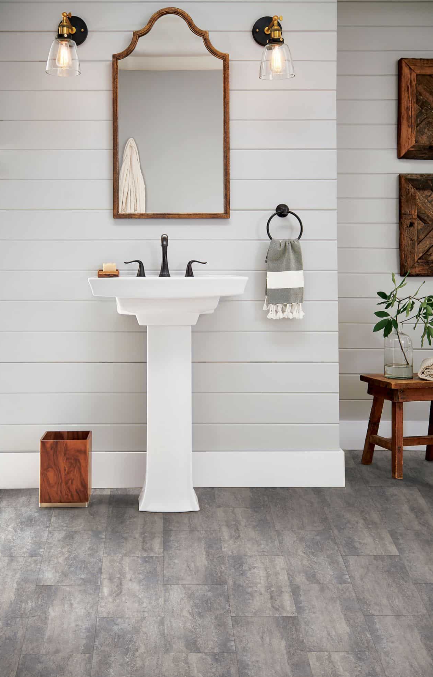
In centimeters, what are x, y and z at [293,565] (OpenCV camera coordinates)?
(28, 82, 203)

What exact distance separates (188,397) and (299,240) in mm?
951

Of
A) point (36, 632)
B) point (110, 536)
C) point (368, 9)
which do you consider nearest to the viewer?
point (36, 632)

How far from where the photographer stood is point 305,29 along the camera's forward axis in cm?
270

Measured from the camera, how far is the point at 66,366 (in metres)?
2.77

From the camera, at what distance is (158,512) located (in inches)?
97.4

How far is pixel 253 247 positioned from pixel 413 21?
1732 millimetres

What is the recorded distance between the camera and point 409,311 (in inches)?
125

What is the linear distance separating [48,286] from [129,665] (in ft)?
5.83

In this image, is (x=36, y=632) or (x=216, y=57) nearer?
(x=36, y=632)

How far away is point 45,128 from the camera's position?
8.83 feet

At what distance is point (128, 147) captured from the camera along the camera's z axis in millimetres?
2676

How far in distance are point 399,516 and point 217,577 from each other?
933 millimetres

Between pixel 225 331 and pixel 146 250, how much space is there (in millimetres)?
552

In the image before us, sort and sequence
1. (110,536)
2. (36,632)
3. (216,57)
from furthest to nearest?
(216,57) → (110,536) → (36,632)

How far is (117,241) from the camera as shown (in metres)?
2.73

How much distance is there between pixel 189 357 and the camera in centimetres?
243

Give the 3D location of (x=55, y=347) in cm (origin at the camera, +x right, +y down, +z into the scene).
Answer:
(-79, 5, 277)

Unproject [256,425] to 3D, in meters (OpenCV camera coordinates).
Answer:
(0.20, 0.43, 2.80)

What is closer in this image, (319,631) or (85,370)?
(319,631)

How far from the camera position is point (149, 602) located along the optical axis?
5.89 ft

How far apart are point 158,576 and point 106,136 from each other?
6.43 ft

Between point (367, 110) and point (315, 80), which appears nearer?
point (315, 80)
